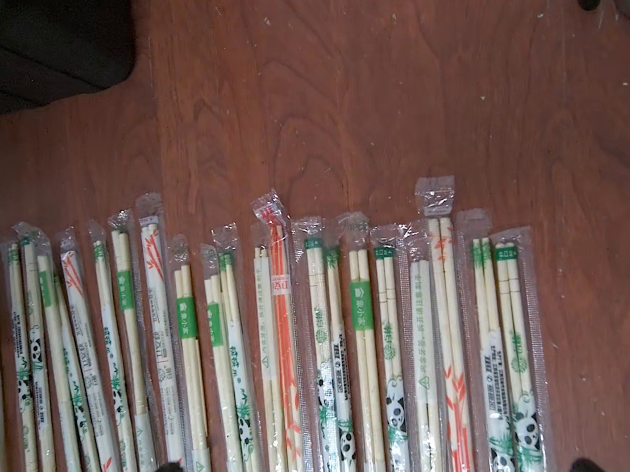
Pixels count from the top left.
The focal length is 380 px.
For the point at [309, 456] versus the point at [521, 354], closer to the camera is the point at [521, 354].
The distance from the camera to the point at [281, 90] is 26.1 cm.
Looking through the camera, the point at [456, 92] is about 20.9 cm away.
